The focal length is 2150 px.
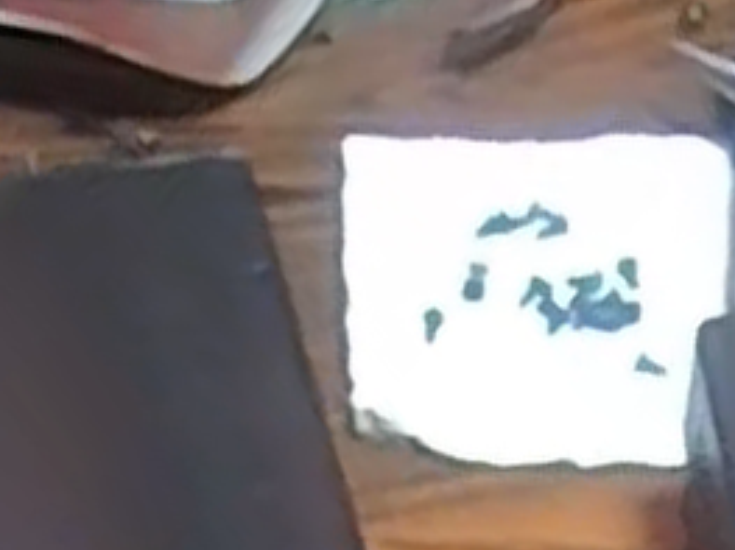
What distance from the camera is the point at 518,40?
23.65 inches

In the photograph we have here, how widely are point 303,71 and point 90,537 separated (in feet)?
0.698

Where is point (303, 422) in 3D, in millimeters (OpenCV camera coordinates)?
(-14, 33, 474)

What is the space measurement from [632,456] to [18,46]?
0.217m

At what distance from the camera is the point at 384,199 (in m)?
0.539

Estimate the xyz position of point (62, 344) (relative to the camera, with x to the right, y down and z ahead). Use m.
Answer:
(-0.065, 0.015, 0.457)

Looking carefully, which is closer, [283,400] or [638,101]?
[283,400]

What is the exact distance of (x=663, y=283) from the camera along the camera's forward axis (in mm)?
516

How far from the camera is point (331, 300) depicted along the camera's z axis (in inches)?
20.03

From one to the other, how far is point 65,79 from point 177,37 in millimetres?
41

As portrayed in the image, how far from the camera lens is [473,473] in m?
0.474

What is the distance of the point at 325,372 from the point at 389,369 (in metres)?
0.015

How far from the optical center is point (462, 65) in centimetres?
59.7

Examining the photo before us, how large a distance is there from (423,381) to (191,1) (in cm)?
11.8

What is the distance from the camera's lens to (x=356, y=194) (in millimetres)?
541

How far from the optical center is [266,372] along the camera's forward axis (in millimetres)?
482

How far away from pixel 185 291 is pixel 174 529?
0.261 ft

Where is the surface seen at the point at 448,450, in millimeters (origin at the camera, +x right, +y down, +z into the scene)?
(18, 39, 479)

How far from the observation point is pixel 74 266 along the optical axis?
485 mm
